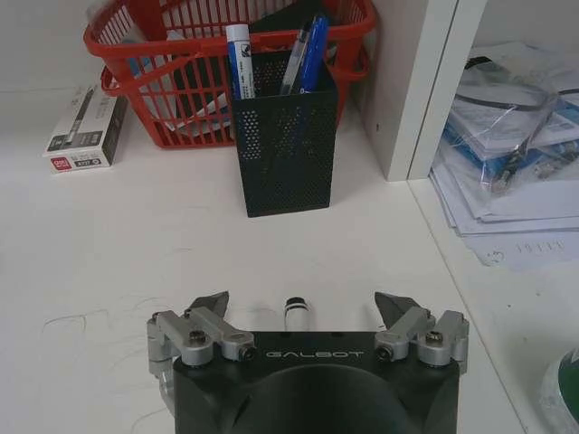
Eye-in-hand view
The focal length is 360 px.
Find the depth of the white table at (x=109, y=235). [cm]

Roughly 29.6 cm

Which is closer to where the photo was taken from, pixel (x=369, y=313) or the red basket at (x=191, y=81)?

Pixel (x=369, y=313)

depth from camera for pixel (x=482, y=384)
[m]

Roughly 0.208 m

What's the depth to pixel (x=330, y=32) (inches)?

Roughly 10.9 in

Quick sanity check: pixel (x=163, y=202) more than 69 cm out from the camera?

No

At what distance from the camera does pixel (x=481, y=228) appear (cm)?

Roughly 27.8 cm

